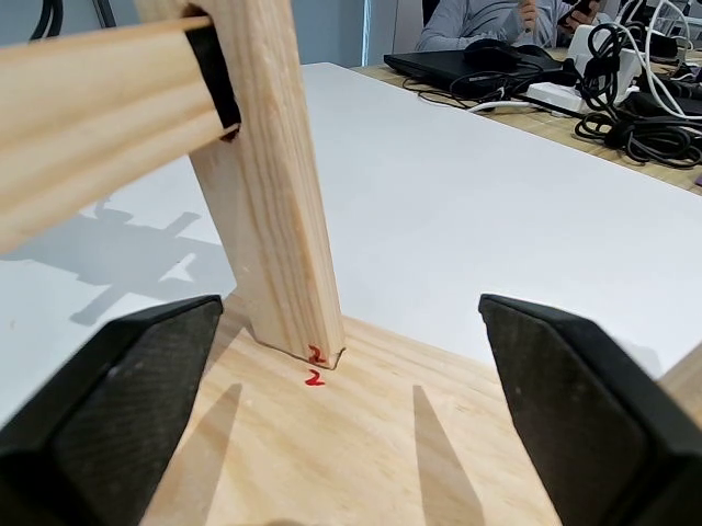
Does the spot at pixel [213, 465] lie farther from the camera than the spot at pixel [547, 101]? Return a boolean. False
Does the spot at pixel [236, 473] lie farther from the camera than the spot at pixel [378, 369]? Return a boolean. False
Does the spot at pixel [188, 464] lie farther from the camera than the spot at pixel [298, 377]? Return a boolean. False
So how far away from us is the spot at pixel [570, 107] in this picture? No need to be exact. 0.50 m.
